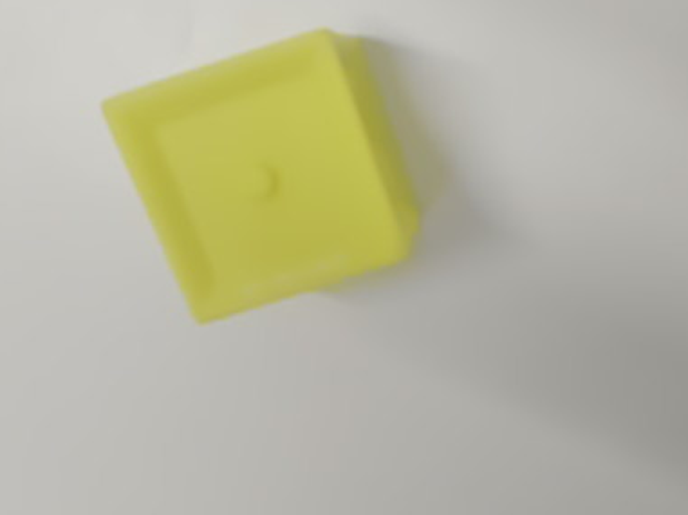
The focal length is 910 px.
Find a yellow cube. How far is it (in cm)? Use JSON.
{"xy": [260, 154], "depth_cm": 21.1}
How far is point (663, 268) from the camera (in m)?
0.268
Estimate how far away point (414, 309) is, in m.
0.273
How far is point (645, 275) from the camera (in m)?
0.269
